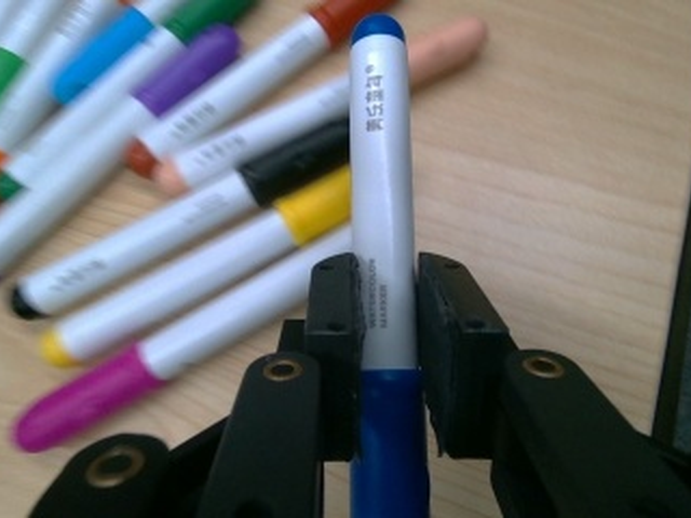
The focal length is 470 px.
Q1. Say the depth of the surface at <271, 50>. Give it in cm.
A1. 17.9 centimeters

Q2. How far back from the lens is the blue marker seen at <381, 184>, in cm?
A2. 11.3 centimeters

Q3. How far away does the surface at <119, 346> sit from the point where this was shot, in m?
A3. 0.160 meters

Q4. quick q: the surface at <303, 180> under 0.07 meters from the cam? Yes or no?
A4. no

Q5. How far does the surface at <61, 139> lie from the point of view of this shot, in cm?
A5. 17.3 centimeters

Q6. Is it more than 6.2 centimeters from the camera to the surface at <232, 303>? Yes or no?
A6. yes

